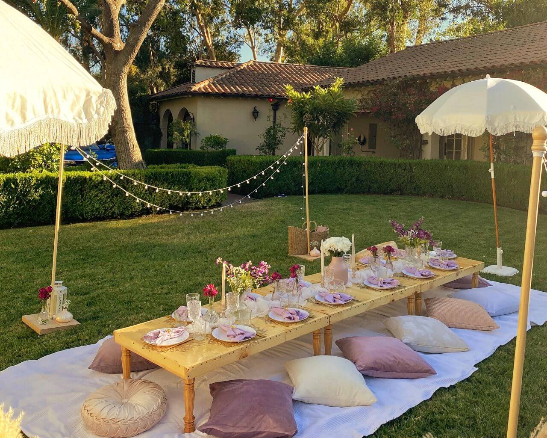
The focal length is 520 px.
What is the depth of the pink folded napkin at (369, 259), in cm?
634.0
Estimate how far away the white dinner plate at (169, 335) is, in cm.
389.8
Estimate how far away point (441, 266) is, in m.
6.090
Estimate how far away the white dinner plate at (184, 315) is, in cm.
427.3
